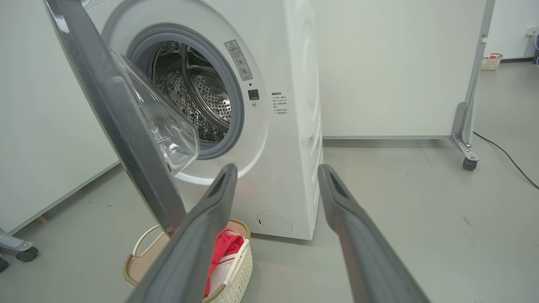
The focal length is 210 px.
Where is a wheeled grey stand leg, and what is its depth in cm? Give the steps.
Pixel: (457, 139)
Opposite edges: (456, 111), (469, 170)
Apparent size = sqrt((469 - 456)^2 + (170 - 111)^2) = 60 px
Real size ≈ 23.2 cm
Distance = focal length * real size / apparent size = 210 * 23.2 / 60 = 81.2 cm
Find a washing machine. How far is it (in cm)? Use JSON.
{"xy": [223, 53], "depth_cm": 39.6}
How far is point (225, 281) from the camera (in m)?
0.384
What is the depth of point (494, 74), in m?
1.721
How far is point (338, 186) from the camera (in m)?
0.088
